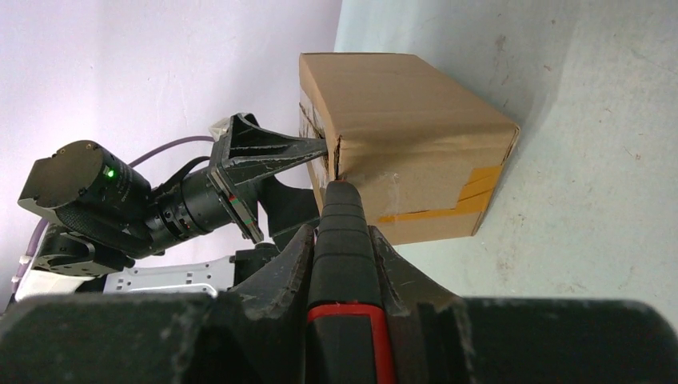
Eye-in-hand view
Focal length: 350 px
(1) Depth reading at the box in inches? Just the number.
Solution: 7.8
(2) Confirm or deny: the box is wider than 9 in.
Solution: No
